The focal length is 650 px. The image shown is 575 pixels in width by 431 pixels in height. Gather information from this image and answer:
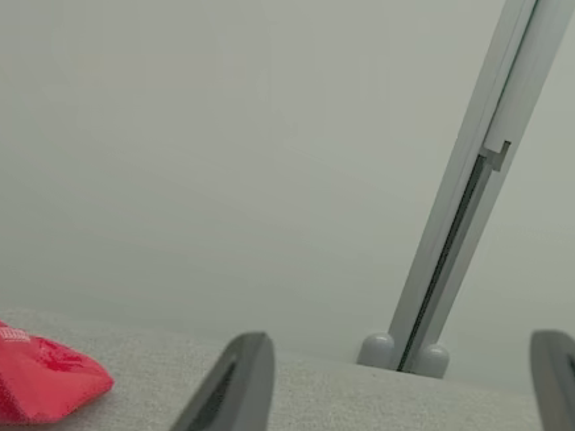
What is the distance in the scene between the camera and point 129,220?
0.712 meters

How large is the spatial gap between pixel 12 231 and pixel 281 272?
0.270 metres

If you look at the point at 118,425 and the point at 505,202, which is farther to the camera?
the point at 505,202

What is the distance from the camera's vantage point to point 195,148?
68.9cm

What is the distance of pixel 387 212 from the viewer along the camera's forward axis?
71.5cm

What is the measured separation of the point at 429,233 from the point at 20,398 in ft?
1.757

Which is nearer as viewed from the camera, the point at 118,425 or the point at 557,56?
the point at 118,425

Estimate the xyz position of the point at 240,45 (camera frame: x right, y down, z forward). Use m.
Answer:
(-0.040, -0.158, 0.658)

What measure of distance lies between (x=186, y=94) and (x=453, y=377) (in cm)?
45.3

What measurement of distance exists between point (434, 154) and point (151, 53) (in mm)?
292

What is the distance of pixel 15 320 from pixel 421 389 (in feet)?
0.824

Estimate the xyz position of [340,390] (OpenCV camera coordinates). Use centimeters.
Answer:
(3.2, 11.0, 39.7)

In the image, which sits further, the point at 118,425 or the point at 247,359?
the point at 118,425

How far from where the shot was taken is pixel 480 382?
0.789m

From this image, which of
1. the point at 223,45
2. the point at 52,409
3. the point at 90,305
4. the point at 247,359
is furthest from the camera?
the point at 90,305

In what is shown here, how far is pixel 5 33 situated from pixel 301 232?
322mm

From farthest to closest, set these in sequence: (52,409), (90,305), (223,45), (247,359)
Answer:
1. (90,305)
2. (223,45)
3. (52,409)
4. (247,359)

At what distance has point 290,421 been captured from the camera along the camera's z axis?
1.137 feet

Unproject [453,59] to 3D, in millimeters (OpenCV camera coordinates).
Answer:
(168, -157, 664)

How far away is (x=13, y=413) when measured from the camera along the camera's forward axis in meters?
0.258

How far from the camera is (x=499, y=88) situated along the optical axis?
675 millimetres

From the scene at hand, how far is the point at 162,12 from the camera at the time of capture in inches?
25.52

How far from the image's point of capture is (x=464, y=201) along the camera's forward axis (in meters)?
0.728
